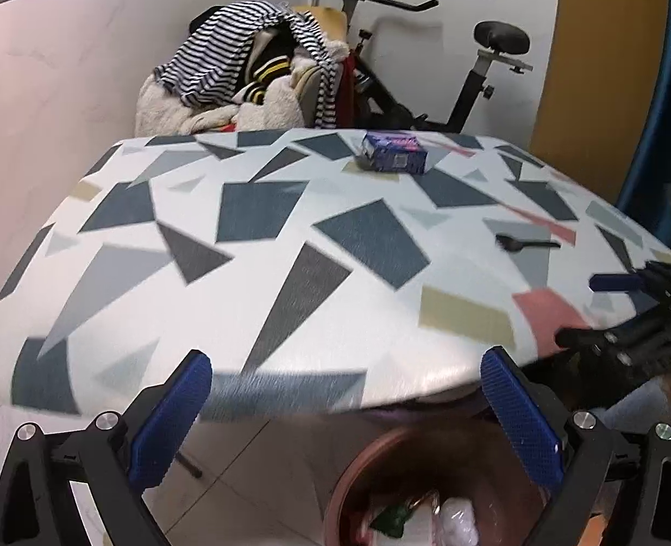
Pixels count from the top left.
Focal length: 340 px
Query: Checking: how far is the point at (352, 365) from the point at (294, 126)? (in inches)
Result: Approximately 26.5 in.
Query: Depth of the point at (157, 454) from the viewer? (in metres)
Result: Roughly 0.071 m.
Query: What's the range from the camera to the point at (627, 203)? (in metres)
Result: Estimated at 0.595 m.
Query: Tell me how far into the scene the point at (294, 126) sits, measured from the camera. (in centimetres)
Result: It's about 74.7 cm away.
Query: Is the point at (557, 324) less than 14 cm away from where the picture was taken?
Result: no
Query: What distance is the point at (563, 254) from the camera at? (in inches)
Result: Its depth is about 13.6 in.
